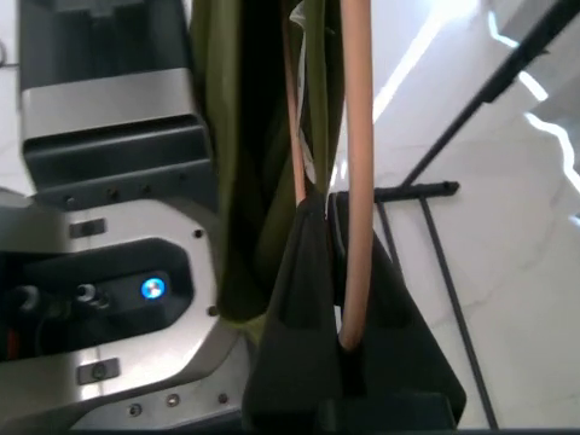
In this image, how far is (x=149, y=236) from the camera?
30.2 cm

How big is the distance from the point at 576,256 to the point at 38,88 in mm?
1415

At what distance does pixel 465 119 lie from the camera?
0.83m

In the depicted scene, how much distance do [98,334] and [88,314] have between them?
16mm

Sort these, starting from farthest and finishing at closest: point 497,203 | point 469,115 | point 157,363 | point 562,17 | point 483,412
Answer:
point 497,203, point 483,412, point 469,115, point 562,17, point 157,363

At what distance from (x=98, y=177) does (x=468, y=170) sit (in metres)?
1.20

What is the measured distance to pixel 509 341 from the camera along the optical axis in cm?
106.2

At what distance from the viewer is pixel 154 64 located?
35.0 cm

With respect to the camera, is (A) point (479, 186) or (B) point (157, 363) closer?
(B) point (157, 363)

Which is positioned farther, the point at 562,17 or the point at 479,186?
the point at 479,186

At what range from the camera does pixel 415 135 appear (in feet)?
4.19

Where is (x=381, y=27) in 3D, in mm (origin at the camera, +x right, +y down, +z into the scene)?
(339, -707, 1437)

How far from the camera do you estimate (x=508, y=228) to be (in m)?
1.20

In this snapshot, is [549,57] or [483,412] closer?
[483,412]

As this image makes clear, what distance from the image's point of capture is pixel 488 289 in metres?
1.11

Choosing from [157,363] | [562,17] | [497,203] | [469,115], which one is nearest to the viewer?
[157,363]

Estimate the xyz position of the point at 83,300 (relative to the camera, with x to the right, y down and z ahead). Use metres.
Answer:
(-0.141, 0.057, 0.267)

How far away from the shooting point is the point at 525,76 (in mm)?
1431

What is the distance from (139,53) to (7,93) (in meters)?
1.02

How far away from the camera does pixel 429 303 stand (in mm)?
1073

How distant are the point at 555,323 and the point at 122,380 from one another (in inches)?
48.15

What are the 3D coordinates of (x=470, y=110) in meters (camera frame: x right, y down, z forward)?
(0.378, -0.224, 0.808)

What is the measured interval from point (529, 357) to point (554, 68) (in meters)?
0.99
